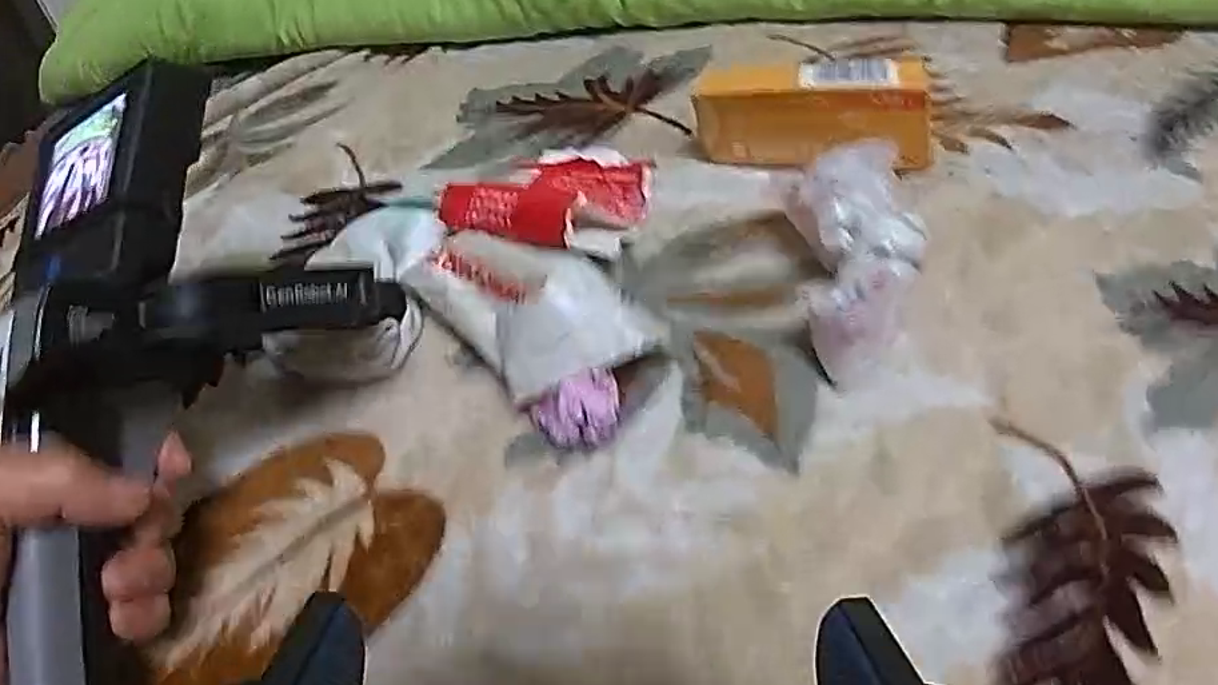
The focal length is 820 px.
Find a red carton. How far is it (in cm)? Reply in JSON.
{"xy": [536, 199], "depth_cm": 31.4}
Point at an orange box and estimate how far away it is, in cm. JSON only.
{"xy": [811, 115], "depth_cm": 32.8}
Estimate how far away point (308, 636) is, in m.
0.104
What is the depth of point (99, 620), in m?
0.217
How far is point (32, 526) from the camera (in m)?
0.202
